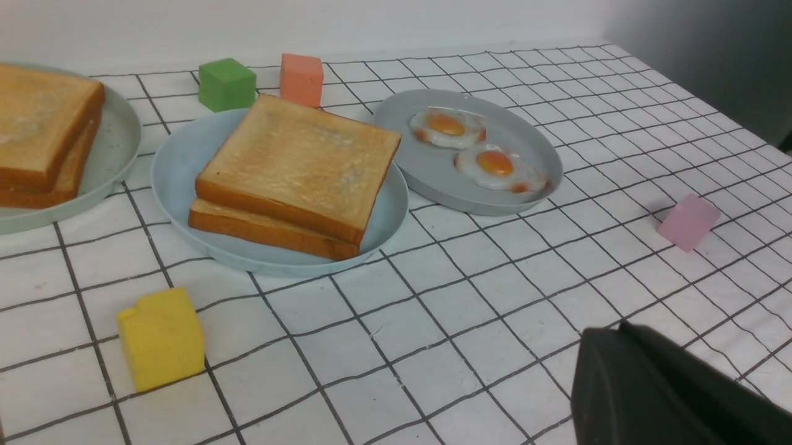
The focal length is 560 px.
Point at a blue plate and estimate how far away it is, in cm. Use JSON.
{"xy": [190, 147], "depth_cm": 43.5}
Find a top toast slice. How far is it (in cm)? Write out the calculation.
Location: (295, 170)
Edge pixels: (224, 143), (379, 189)
Apparent span = sqrt((379 - 224)^2 + (189 - 143)^2) = 162 px
Real span ≈ 11.5 cm
Depth = focal length * real span / apparent span = 560 * 11.5 / 162 = 39.8 cm
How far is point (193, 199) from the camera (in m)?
0.403
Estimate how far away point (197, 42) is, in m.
0.542
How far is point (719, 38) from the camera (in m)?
1.160
